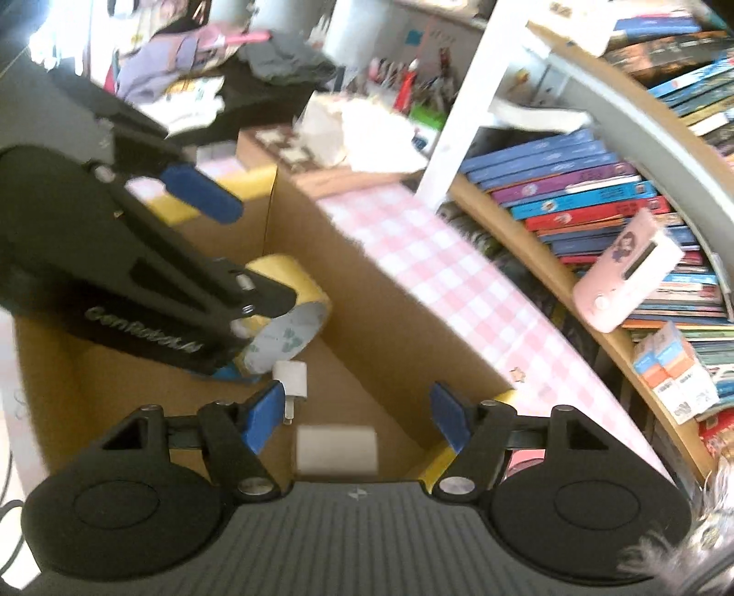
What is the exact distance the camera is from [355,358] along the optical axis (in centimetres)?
26.8

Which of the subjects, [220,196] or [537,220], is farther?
[537,220]

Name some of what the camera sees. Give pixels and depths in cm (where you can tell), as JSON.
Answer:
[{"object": "white charger plug", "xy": [291, 379]}, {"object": "tape roll", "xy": [289, 317]}, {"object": "box wall", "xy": [390, 321], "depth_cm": 22.1}, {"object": "white block", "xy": [336, 450], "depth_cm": 20.3}]

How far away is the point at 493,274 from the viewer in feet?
1.465

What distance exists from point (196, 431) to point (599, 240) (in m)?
0.522

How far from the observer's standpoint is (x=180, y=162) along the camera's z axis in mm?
139

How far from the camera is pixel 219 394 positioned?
244 mm

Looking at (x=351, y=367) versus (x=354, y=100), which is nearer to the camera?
(x=351, y=367)

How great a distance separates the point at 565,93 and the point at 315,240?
616mm

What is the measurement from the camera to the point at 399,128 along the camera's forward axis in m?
0.391

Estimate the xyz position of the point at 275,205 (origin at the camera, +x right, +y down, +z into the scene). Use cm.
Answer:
(-6.6, -8.2, 26.6)

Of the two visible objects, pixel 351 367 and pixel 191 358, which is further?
pixel 351 367

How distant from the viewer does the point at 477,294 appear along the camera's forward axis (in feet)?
1.345

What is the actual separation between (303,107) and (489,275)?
500 mm

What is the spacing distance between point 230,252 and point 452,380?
209mm

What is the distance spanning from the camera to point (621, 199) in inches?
13.86

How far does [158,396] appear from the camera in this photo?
0.748 feet

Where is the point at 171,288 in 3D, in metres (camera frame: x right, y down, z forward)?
(-0.045, -0.004, 0.075)
